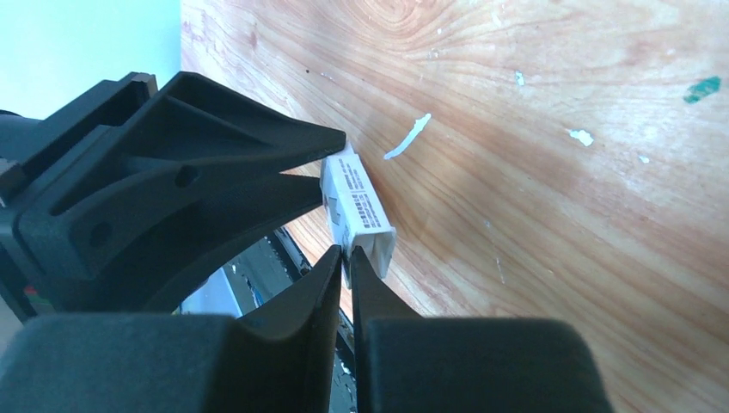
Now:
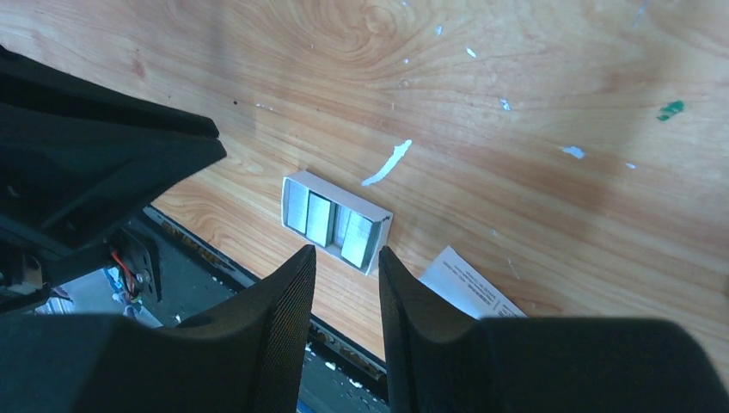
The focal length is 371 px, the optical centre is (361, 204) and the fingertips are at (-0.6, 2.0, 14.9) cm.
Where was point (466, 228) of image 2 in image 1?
[462, 215]
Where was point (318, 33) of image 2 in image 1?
[376, 4]
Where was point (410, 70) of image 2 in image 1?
[441, 40]
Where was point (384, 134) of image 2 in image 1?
[410, 107]
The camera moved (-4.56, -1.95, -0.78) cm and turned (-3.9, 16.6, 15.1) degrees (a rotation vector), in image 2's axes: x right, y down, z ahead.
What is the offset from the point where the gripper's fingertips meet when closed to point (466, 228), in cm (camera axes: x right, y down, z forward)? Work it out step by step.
Same point in image 1: (462, 215)
Lens distortion: small
Without the rotation = (462, 215) rotated by (3.9, -16.6, -15.1) degrees = (349, 178)
Disparity in x = 349 - 466 = -117 px
Pixels from centre = 349 - 361 = -12 px
Depth = (focal length × move right - pixels from centre × move ahead) / disparity = (371 × (-4.56) - (-12) × (-0.78)) / (-117) = (-1691.76 - 9.36) / (-117) = -1701.12 / (-117) = 14.5 cm
Right of the camera = (x - centre x) × depth / focal length = (466 - 361) × 14.5 / 371 = 4.1 cm
Down from the camera = (y - centre y) × depth / focal length = (228 - 204) × 14.5 / 371 = 0.9 cm
From the fingertips = (right, down, depth) - fingertips = (4.1, 0.9, 14.5) - (-0.6, 2.0, 14.9) = (4.7, -1.1, -0.4) cm
Between the fingers? maybe
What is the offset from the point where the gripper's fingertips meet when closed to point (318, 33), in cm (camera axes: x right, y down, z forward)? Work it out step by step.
Same point in image 1: (376, 4)
Lens distortion: small
Without the rotation = (376, 4) rotated by (3.9, -16.6, -15.1) degrees = (204, -23)
Disparity in x = 204 - 318 = -114 px
Pixels from centre = 204 - 361 = -157 px
Depth = (focal length × move right - pixels from centre × move ahead) / disparity = (371 × (-4.56) - (-157) × (-0.78)) / (-114) = (-1691.76 - 122.46) / (-114) = -1814.22 / (-114) = 15.9 cm
Right of the camera = (x - centre x) × depth / focal length = (318 - 361) × 15.9 / 371 = -1.8 cm
Down from the camera = (y - centre y) × depth / focal length = (33 - 204) × 15.9 / 371 = -7.3 cm
From the fingertips = (right, down, depth) - fingertips = (-1.8, -7.3, 15.9) - (-0.6, 2.0, 14.9) = (-1.2, -9.3, 1.0) cm
Between the fingers? no
